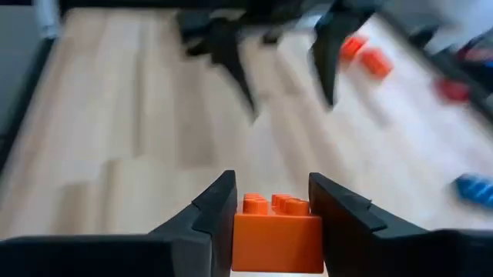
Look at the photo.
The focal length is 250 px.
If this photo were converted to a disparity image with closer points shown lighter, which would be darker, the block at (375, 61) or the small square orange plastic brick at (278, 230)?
the block
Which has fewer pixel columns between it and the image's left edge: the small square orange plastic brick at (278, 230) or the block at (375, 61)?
the small square orange plastic brick
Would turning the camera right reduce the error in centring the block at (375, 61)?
yes
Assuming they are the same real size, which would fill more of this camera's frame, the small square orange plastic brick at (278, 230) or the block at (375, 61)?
the small square orange plastic brick
